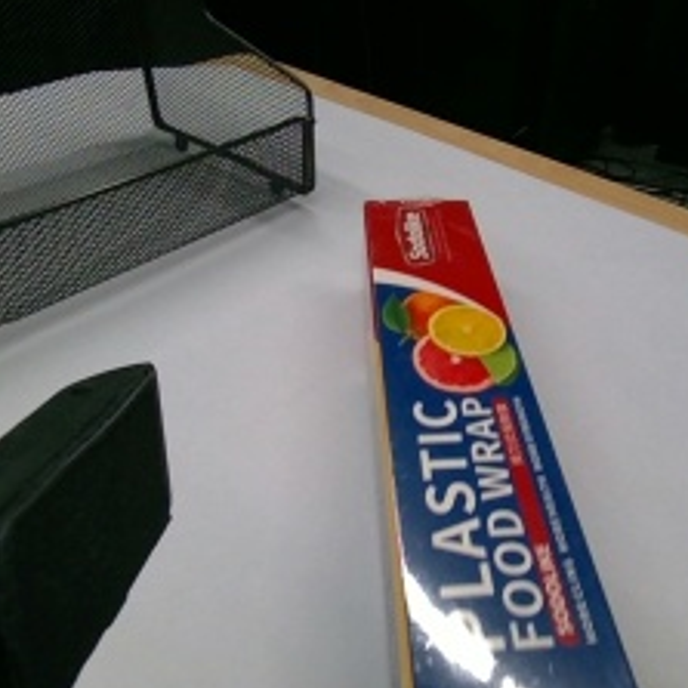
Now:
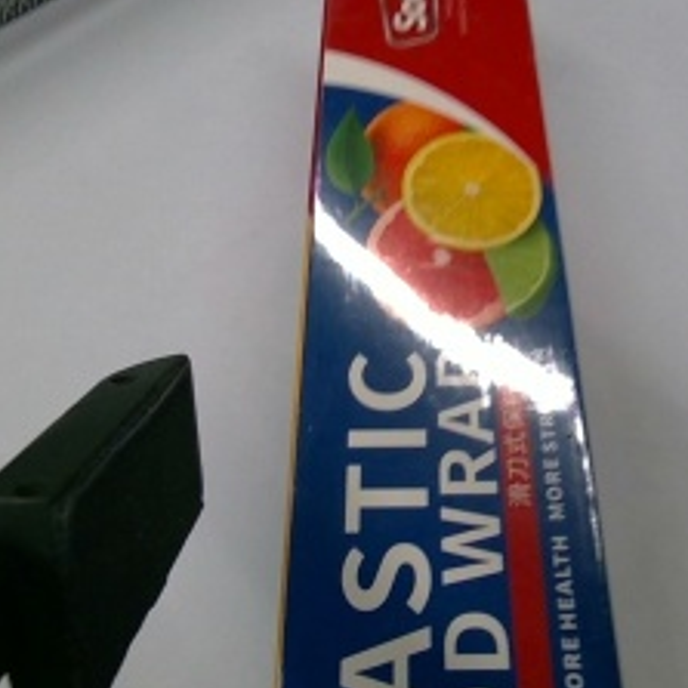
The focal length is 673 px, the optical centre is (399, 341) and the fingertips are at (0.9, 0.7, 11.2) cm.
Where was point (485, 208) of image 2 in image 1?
[476, 337]
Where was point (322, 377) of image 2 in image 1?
[398, 412]
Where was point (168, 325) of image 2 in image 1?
[256, 438]
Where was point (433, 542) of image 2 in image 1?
[473, 482]
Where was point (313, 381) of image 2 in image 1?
[393, 413]
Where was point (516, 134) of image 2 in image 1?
[488, 305]
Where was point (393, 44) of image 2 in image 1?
[411, 265]
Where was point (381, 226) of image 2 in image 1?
[419, 346]
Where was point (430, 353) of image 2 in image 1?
[457, 401]
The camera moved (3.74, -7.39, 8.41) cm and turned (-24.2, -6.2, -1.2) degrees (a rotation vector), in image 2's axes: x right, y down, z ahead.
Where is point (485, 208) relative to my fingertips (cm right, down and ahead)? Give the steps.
In image 1: (476, 337)
Lens distortion: small
Without the rotation = (476, 337) rotated by (24.2, 6.2, 1.2) degrees = (567, 33)
Parallax in y = 33 − 208 = -175 px
Pixels from centre = 33 − 341 = -308 px
Depth = (focal length × move down − pixels from centre × move ahead) / parallax = (673 × (-7.39) − (-308) × 8.41) / (-175) = (-4973.47 − (-2590.28)) / (-175) = -2383.19 / (-175) = 13.6 cm
Right of the camera = (x − centre x) × depth / focal length = (485 − 399) × 13.6 / 673 = 1.7 cm
Down from the camera = (y − centre y) × depth / focal length = (208 − 341) × 13.6 / 673 = -2.7 cm
From the fingertips = (right, down, depth) − fingertips = (1.7, -2.7, 13.6) − (0.9, 0.7, 11.2) = (0.8, -3.4, 2.4) cm
Is that point where the fingertips would close? no
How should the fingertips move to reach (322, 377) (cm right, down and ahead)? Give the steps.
In image 1: (398, 412)
Lens distortion: small
Without the rotation = (398, 412) rotated by (24.2, 6.2, 1.2) degrees = (475, 120)
Parallax in y = 120 − 377 = -257 px
Pixels from centre = 120 − 341 = -221 px
Depth = (focal length × move down − pixels from centre × move ahead) / parallax = (673 × (-7.39) − (-221) × 8.41) / (-257) = (-4973.47 − (-1858.61)) / (-257) = -3114.86 / (-257) = 12.1 cm
Right of the camera = (x − centre x) × depth / focal length = (322 − 399) × 12.1 / 673 = -1.4 cm
Down from the camera = (y − centre y) × depth / focal length = (377 − 341) × 12.1 / 673 = 0.6 cm
From the fingertips = (right, down, depth) − fingertips = (-1.4, 0.6, 12.1) − (0.9, 0.7, 11.2) = (-2.3, -0.1, 0.9) cm
Is that point where the fingertips would close? maybe
